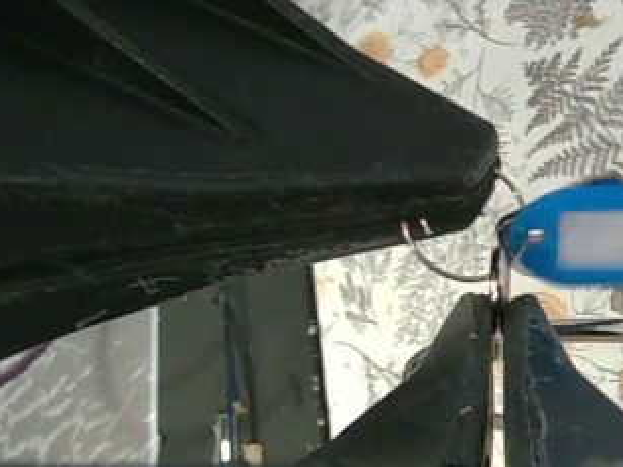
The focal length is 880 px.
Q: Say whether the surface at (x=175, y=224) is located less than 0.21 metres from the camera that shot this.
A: Yes
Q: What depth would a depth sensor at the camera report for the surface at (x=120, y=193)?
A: Approx. 0.119 metres
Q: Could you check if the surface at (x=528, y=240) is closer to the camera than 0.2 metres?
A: Yes
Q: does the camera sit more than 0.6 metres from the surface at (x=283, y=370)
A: No
